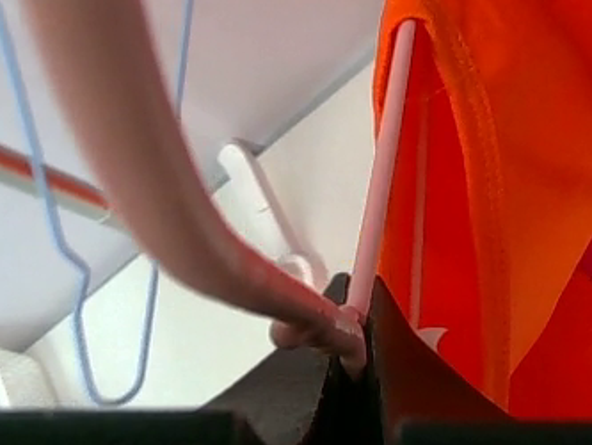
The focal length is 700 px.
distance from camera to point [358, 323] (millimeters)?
around 118 millimeters

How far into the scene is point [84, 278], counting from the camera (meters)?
around 0.85 meters

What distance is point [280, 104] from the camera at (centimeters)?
around 74 centimeters

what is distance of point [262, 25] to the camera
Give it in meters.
around 0.64 meters

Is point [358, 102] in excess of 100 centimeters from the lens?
no

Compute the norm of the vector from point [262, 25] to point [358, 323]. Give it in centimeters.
around 56 centimeters

